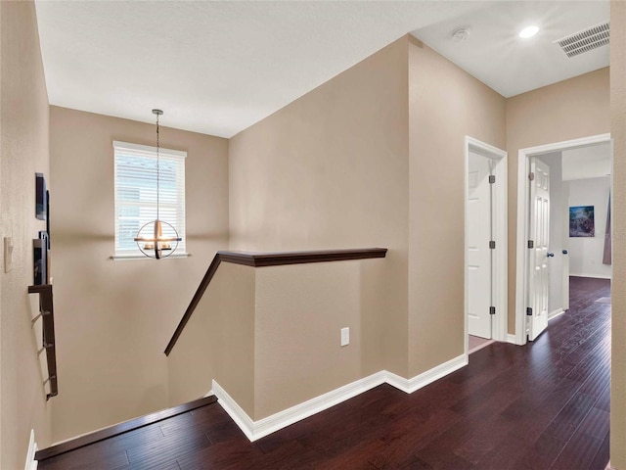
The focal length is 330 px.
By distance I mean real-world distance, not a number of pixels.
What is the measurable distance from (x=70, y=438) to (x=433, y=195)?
197 inches

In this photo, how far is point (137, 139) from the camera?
456 centimetres

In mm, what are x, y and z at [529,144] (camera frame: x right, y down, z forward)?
(2273, -949, 3449)

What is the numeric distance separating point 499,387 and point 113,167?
495 centimetres

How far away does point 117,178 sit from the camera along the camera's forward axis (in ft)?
14.6

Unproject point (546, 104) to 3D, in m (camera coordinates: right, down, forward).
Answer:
(2.37, -1.33, 3.34)

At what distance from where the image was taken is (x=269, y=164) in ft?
14.3

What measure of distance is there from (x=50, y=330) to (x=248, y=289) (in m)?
1.23

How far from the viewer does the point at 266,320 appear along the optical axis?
2025mm

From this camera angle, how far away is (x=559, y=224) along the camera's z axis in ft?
15.4

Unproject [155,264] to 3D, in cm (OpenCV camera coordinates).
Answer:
(-225, 43, 468)

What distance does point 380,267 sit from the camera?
2686mm

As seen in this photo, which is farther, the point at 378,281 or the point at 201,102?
the point at 201,102

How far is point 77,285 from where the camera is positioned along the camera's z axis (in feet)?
13.4

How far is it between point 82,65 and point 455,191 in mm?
3578

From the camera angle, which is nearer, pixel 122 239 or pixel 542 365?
pixel 542 365

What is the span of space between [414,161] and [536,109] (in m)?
1.90

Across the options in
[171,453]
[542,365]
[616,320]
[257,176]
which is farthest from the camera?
[257,176]

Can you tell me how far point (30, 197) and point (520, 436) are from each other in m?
3.45

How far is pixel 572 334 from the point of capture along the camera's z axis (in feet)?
12.5

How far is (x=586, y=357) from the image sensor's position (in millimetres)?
3105

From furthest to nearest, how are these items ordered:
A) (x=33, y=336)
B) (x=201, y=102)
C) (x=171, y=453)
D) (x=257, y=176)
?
(x=257, y=176) > (x=201, y=102) > (x=33, y=336) > (x=171, y=453)

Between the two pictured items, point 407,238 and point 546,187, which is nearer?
point 407,238
